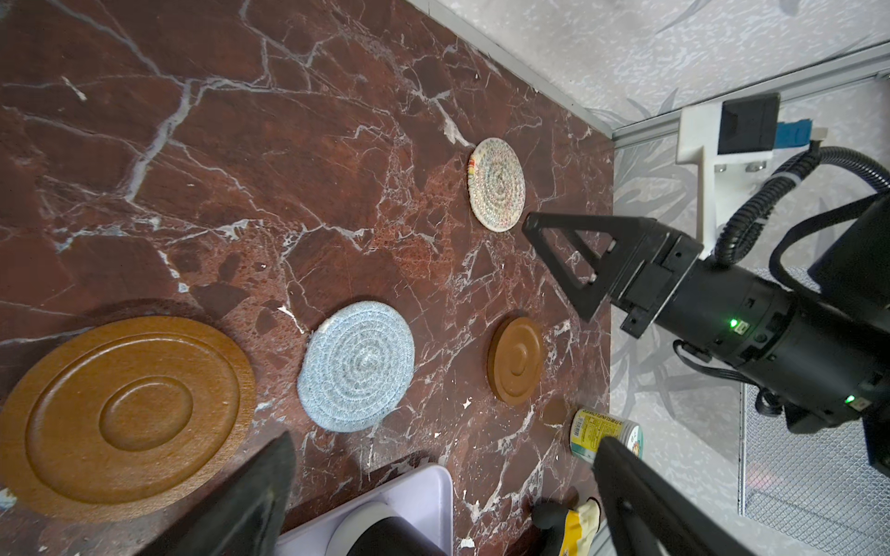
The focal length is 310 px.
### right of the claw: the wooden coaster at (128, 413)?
No

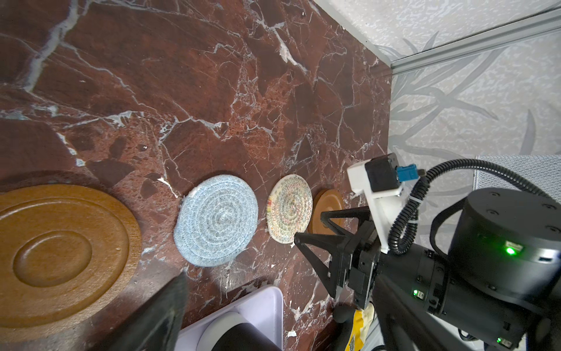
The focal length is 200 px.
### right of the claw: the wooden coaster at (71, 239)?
No

